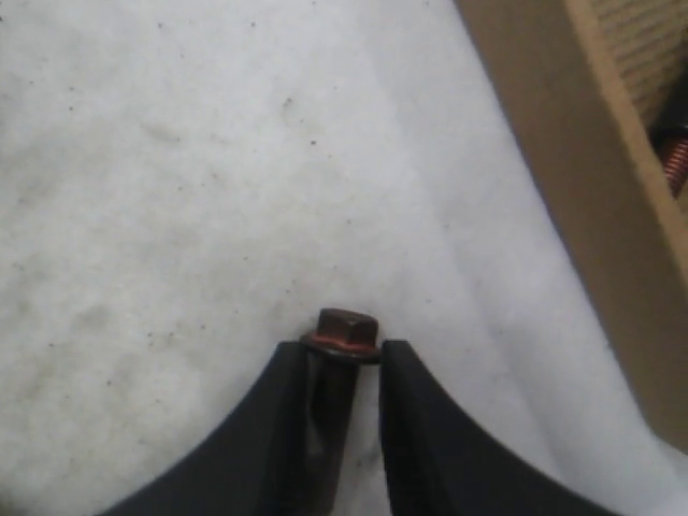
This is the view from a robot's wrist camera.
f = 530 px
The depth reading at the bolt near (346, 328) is 0.115 meters.
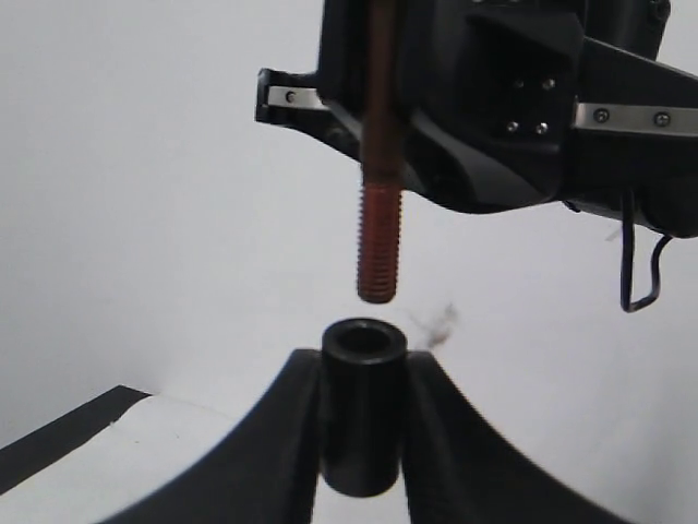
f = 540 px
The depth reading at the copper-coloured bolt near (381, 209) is 0.110 meters.
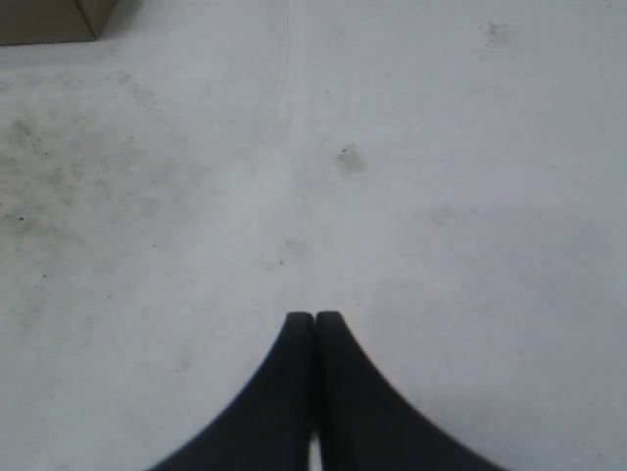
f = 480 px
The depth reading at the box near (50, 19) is 0.342 meters.
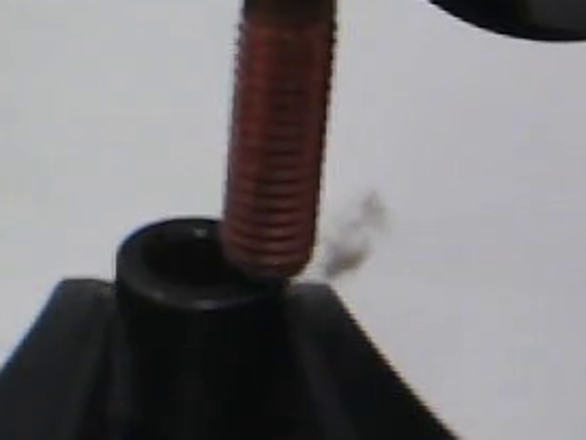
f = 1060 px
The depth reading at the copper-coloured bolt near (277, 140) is 0.096 meters.
